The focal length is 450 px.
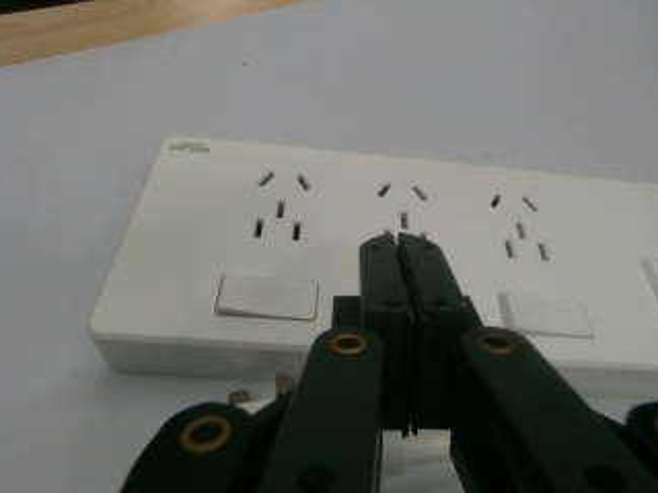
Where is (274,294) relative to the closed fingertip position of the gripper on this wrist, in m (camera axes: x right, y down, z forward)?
(-0.032, 0.008, 0.024)

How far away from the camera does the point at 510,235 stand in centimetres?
15.9

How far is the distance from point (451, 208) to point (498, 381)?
0.360 ft

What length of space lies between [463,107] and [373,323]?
20.4 centimetres

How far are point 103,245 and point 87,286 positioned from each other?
0.019m

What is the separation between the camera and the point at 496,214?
6.49 inches

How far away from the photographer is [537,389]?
60mm

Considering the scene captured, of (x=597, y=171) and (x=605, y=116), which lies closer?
(x=597, y=171)

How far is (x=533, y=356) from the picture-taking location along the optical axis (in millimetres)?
68

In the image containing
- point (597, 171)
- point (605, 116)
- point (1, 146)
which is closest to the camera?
point (1, 146)

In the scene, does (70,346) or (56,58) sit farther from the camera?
(56,58)

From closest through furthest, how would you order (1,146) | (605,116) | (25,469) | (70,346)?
(25,469), (70,346), (1,146), (605,116)

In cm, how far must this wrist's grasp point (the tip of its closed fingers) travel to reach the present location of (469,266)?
5.0

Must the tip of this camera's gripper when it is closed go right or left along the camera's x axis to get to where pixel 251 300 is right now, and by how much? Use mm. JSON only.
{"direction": "left", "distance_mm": 38}

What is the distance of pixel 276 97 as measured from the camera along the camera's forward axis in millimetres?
238

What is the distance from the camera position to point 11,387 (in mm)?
137

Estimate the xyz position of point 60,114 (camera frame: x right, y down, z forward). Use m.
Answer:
(-0.127, -0.063, 0.215)

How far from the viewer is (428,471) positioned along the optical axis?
0.432 feet

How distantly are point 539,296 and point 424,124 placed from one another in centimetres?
12.5

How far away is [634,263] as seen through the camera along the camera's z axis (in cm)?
15.6

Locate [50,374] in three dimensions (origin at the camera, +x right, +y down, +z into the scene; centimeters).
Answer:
(-8.6, 4.0, 14.1)

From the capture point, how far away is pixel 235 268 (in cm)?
14.1

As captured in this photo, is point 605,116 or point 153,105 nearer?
point 153,105

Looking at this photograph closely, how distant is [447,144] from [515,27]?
157 millimetres

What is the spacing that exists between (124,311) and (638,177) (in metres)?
0.245

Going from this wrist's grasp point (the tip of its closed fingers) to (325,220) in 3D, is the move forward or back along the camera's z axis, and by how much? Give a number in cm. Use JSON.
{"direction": "forward", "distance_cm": 4.4}

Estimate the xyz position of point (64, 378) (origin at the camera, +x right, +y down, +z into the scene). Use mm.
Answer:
(-82, 41, 140)
